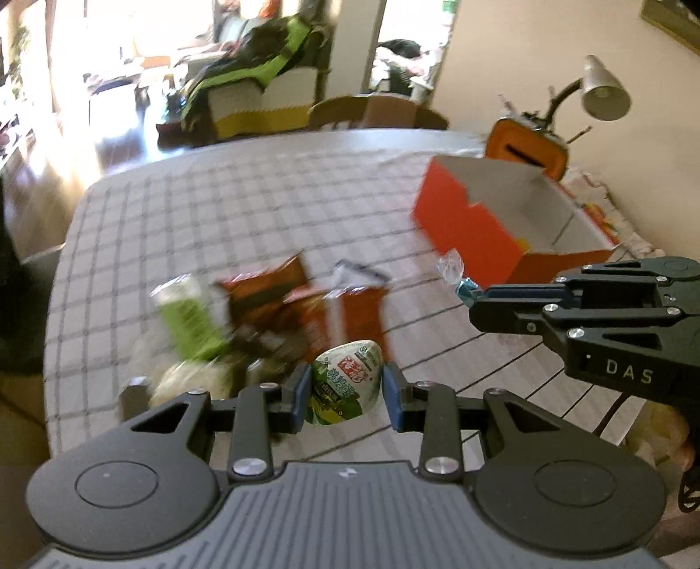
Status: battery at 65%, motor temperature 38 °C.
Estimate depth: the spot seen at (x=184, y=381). 23.4 cm
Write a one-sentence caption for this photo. Two black grippers work over a table with a checked cloth, a pile of wrapped packets and an open red box.
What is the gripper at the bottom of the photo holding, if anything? It is holding a small green and white wrapped item between its jaws.
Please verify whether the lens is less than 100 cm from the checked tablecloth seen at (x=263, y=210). Yes
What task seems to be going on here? Picking up packets, perhaps to box them
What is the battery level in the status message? The battery level is 65%.
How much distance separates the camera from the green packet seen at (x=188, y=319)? 29.6 cm
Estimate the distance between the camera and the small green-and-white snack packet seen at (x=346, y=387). 13.7 cm
